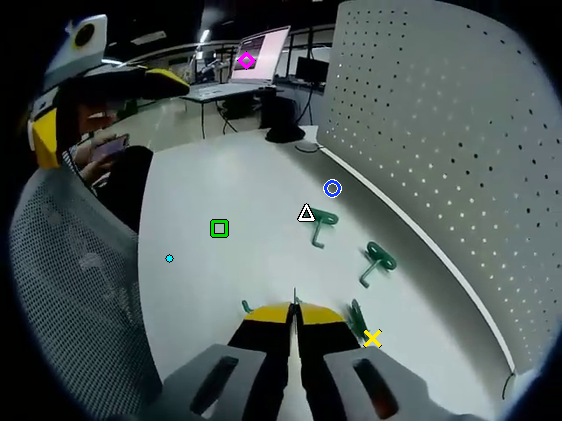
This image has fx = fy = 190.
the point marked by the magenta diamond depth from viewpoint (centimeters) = 55.0
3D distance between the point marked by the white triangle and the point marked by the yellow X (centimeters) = 16.6
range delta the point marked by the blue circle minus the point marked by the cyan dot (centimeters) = 12.8
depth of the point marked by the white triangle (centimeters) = 23.3
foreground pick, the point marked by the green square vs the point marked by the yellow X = point marked by the yellow X
